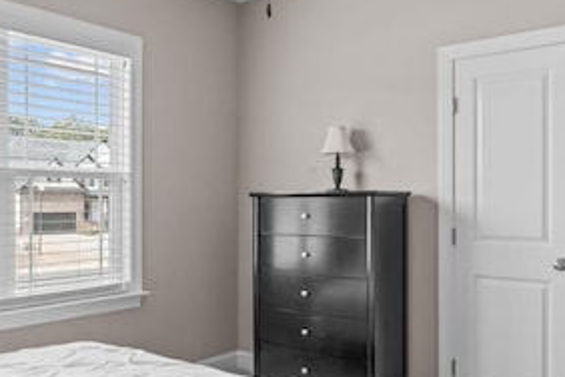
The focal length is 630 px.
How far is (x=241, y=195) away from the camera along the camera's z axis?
4732 millimetres

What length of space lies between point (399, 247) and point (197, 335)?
5.13 feet

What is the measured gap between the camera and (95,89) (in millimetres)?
3763

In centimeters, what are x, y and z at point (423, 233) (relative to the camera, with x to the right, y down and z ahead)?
(84, 28, 387)

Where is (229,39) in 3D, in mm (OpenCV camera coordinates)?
(-407, -1109, 4711)

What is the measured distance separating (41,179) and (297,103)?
1838mm

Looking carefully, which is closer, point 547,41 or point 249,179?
point 547,41

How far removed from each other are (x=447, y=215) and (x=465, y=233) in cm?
15

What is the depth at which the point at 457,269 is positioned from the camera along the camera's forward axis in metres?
3.74

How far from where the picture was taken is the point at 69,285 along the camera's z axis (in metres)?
3.59

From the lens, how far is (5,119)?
3.27 metres

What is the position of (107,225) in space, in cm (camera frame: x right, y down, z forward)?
(-111, 24, 387)

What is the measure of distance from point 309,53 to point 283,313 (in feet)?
5.85

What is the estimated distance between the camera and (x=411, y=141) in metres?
3.92

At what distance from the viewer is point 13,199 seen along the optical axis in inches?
131

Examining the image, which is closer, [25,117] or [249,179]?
[25,117]

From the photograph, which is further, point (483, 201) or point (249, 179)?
point (249, 179)

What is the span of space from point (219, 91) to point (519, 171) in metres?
2.15

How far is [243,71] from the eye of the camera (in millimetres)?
4751

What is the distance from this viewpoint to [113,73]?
3.87 m

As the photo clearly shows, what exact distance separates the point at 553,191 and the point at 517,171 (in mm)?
213
